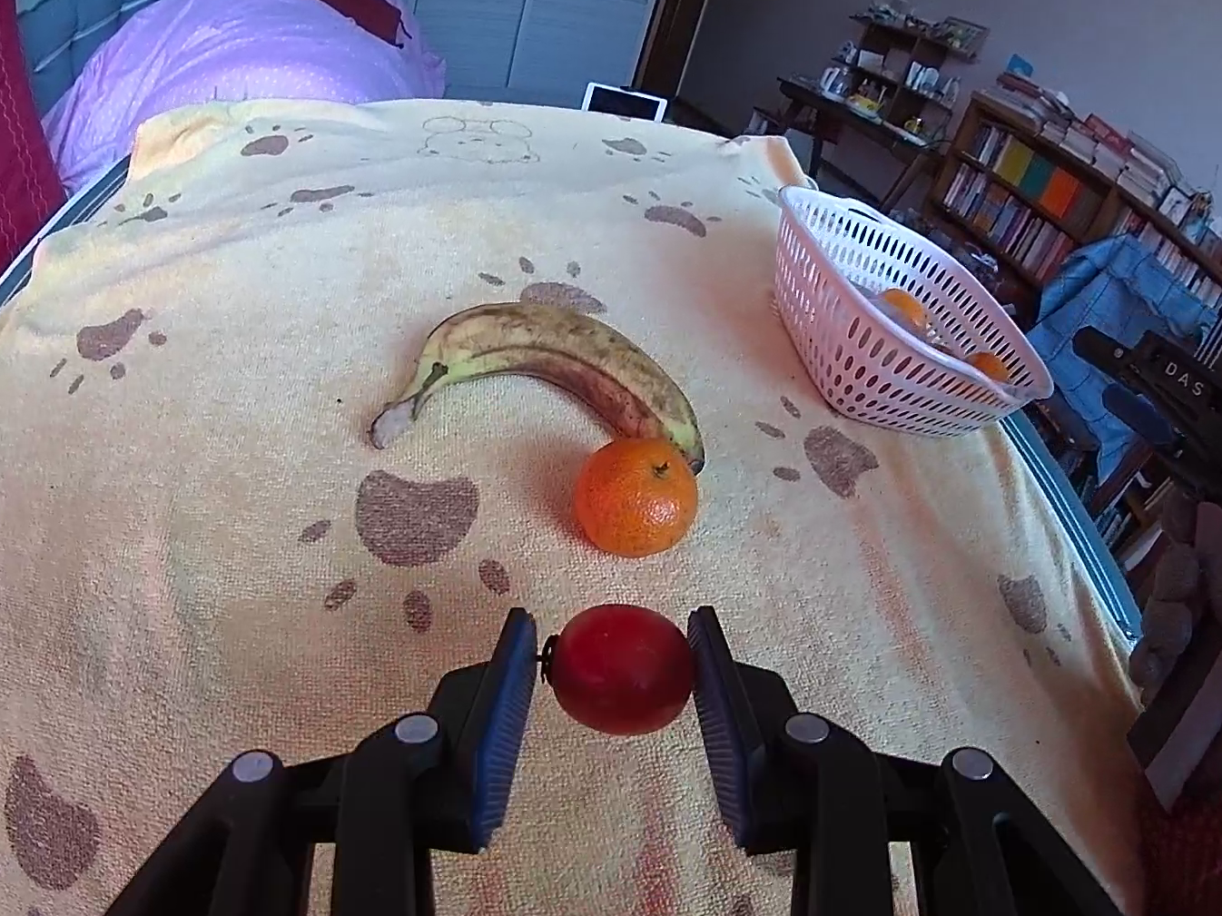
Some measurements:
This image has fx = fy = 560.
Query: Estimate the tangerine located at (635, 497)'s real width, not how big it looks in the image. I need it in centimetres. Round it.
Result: 4
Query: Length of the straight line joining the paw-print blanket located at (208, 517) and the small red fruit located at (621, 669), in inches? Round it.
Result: 6
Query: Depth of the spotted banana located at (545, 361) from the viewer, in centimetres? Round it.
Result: 22
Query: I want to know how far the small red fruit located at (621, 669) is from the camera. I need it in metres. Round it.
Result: 0.10
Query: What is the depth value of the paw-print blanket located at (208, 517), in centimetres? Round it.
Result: 15
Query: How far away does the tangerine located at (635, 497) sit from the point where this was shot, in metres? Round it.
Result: 0.17
